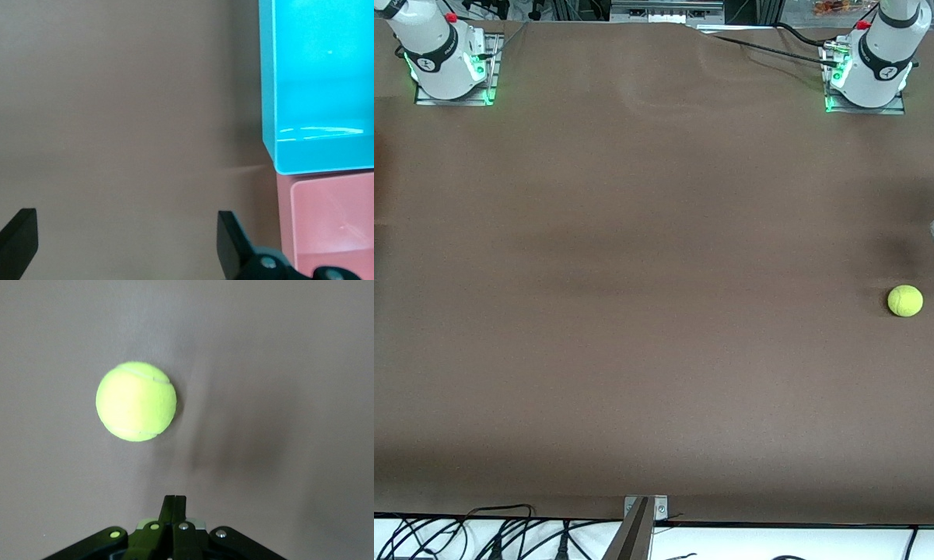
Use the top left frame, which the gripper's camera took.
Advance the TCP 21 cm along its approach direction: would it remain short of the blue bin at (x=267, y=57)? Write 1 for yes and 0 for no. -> 1
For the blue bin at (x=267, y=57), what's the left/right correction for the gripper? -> right by 186 mm
